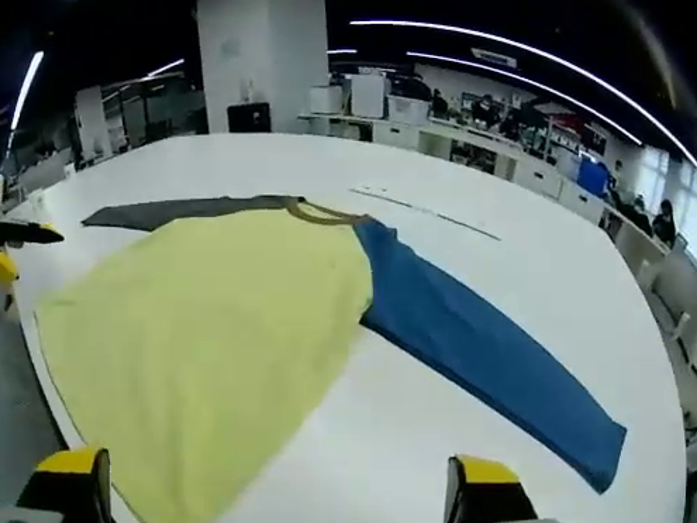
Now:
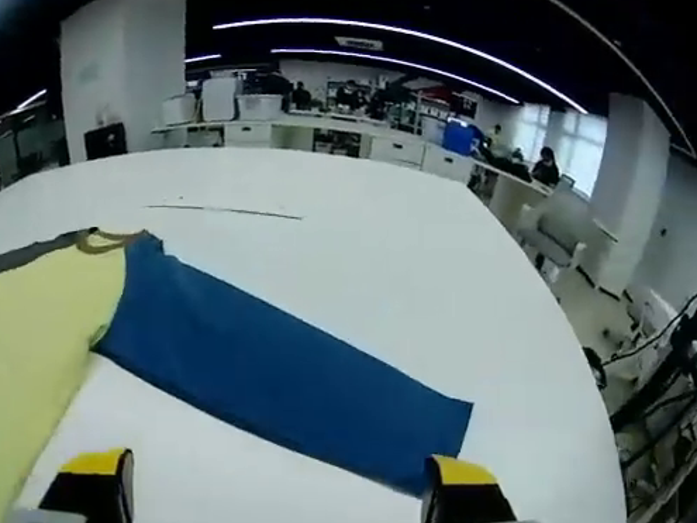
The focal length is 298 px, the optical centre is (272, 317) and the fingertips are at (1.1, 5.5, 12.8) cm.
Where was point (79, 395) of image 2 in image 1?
[349, 363]
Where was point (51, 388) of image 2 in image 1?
[310, 350]
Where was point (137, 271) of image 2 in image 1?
[378, 252]
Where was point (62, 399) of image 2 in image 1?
[331, 365]
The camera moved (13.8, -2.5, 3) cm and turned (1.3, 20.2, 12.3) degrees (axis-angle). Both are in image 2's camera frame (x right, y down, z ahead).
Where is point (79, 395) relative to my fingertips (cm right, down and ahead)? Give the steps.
Same point in image 1: (349, 363)
Lens distortion: too large to triangulate
Depth by eye ≈ 19.1 cm
Right of the camera ≈ -15.0 cm
Down from the camera ≈ 6.1 cm
From the fingertips = (right, down, depth) - fingertips = (-15.0, 6.1, 19.1) - (1.1, 5.5, 12.8) = (-16.1, 0.6, 6.3) cm
Would closing now pinch that exact spot? no
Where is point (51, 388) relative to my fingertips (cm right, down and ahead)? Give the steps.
Same point in image 1: (310, 350)
Lens distortion: too large to triangulate
Depth by eye ≈ 19.2 cm
Right of the camera ≈ -18.3 cm
Down from the camera ≈ 5.9 cm
From the fingertips = (right, down, depth) - fingertips = (-18.3, 5.9, 19.2) - (1.1, 5.5, 12.8) = (-19.4, 0.4, 6.4) cm
Would closing now pinch that exact spot? no
